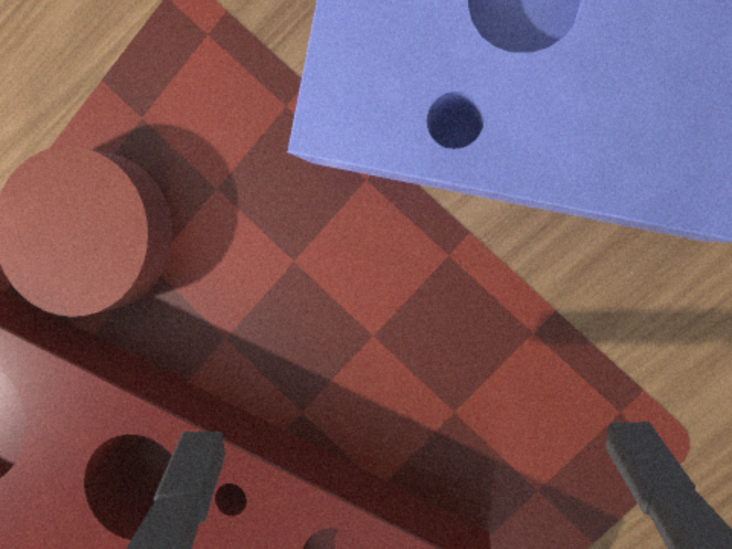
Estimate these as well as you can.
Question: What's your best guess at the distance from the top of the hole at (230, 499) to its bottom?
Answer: 0.9cm

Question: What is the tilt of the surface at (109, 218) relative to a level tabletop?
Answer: 0 degrees

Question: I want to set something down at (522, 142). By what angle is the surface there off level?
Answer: 0 degrees

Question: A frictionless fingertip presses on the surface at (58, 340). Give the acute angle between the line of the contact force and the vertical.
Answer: 90 degrees

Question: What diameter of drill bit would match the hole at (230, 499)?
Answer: 1.0cm

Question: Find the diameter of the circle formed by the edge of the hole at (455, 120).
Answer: 1.4cm

